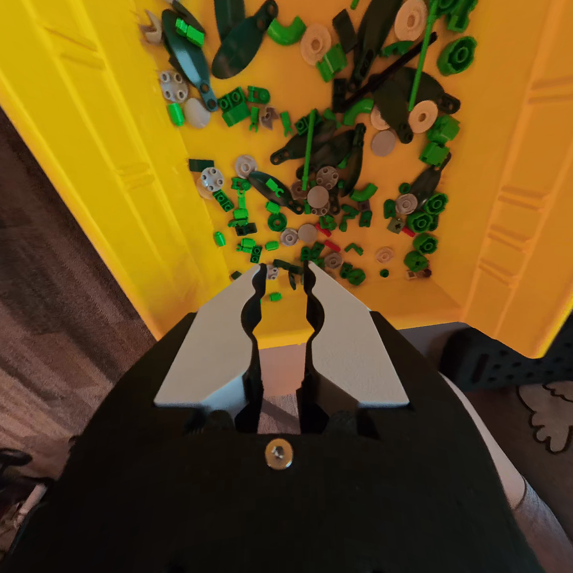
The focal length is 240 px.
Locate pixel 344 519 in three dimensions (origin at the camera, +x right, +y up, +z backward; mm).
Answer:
(10, -40, -42)

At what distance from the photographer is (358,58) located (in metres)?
0.139

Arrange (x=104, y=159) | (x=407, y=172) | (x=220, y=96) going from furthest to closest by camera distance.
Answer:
(x=407, y=172)
(x=220, y=96)
(x=104, y=159)

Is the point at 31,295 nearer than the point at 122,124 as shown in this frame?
No

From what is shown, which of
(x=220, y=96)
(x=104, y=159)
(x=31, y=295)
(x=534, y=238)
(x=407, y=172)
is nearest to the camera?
(x=104, y=159)

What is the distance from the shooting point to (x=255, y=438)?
5.2 centimetres

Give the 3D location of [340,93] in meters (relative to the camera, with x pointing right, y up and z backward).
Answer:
(0.033, 0.119, -0.148)

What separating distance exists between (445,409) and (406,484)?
25mm

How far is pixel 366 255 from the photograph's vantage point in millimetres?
215

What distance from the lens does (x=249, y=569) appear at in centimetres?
3.7

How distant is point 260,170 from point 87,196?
112 mm

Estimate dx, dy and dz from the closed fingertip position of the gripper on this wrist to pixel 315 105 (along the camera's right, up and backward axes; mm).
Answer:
(19, 102, -2)

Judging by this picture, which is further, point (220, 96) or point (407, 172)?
point (407, 172)

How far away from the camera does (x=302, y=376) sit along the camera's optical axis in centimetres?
31.0

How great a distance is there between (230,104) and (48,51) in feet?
0.289

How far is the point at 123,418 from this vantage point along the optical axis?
0.198ft

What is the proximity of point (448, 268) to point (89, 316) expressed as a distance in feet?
4.687

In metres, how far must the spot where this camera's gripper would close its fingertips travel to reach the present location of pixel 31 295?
1.447

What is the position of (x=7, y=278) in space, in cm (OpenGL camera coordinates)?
(-117.7, 3.2, -101.2)

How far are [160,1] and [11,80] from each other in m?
0.108

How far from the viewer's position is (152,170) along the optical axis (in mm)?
131

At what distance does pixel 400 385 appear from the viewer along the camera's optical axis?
0.221 feet

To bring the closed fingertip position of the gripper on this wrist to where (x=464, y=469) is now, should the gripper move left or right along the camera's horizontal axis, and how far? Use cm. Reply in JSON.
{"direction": "right", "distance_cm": 3.8}

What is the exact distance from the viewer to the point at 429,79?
0.485ft

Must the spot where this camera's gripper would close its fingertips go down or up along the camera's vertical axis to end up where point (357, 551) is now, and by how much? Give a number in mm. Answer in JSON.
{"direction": "down", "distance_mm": 57}

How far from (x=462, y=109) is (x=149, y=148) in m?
0.191

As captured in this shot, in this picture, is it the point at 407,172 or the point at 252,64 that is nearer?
the point at 252,64
